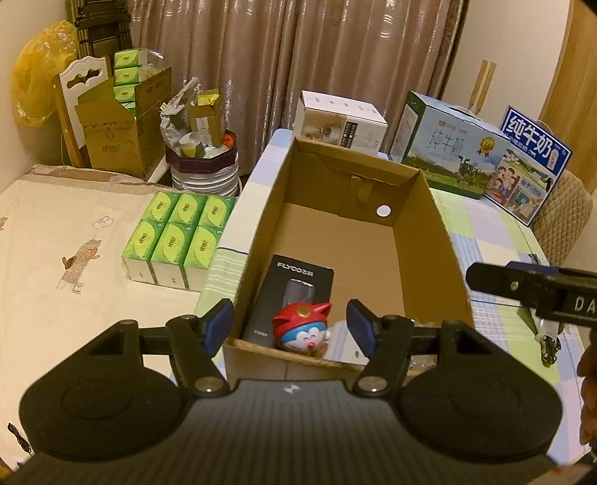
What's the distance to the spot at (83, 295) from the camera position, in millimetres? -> Approximately 556 millimetres.
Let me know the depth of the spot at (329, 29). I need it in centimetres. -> Looks like 112.3 centimetres.
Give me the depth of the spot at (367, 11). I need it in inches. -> Maybe 40.6 inches.
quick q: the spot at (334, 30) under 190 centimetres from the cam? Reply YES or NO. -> YES
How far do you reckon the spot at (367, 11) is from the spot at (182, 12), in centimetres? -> About 99.4 centimetres, straight-line.
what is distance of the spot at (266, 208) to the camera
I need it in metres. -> The depth is 0.286 metres.
